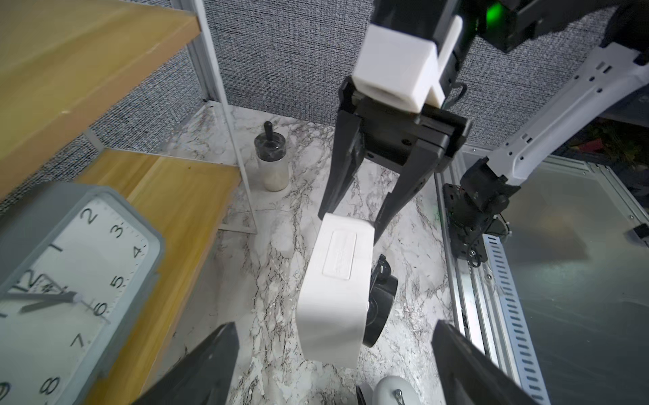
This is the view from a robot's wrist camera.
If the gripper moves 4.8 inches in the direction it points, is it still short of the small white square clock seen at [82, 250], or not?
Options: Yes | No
No
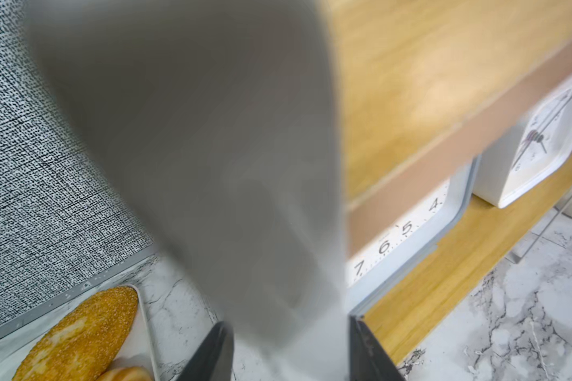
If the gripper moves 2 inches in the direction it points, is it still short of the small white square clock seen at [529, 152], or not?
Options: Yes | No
Yes
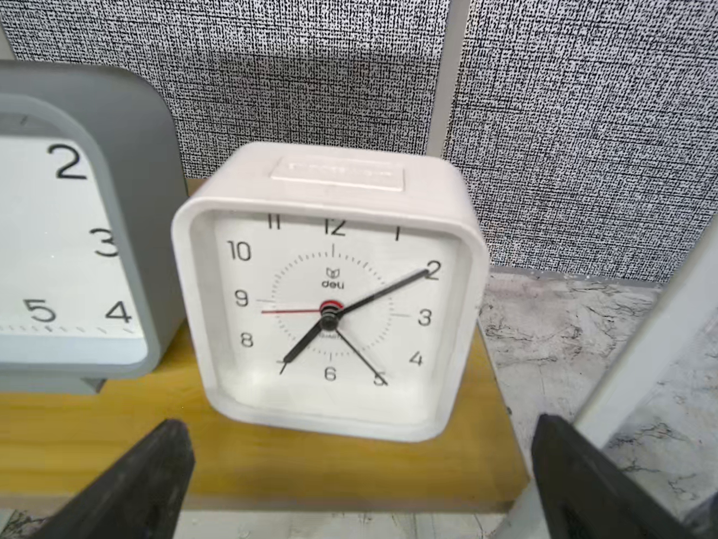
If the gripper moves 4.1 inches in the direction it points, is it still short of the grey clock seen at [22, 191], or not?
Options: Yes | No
No
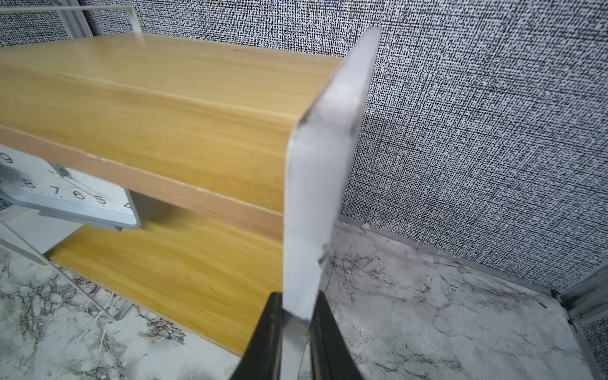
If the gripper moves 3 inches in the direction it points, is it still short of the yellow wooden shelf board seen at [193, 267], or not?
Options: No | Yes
Yes
